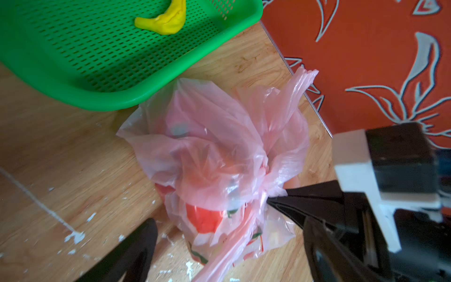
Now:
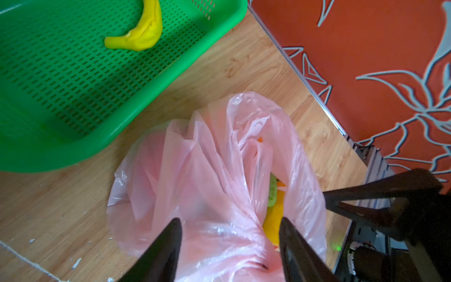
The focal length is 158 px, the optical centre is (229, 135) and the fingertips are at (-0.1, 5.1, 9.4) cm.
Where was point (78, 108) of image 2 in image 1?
[105, 74]
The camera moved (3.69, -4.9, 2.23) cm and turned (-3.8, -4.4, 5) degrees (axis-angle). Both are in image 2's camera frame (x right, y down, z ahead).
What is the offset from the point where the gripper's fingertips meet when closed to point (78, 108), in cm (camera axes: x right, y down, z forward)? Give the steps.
In image 1: (105, 74)
Lens distortion: small
Corrected for the turn = (105, 74) rotated by (3.8, 4.4, -5) degrees = (116, 76)
Disparity in x = 116 − 78 = 38 px
Pixels from centre = 116 − 229 = -113 px
Depth = (focal length × move right − pixels from centre × move ahead) / disparity = (158 × 3.69 − (-113) × 2.23) / 38 = (583.02 − (-251.99)) / 38 = 835.01 / 38 = 22.0 cm
Right of the camera ≈ -21.1 cm
Down from the camera ≈ -3.5 cm
From the fingertips = (right, down, depth) − fingertips = (-21.1, -3.5, 22.0) − (-0.1, 5.1, 9.4) = (-21.0, -8.6, 12.6) cm
Between the fingers? no
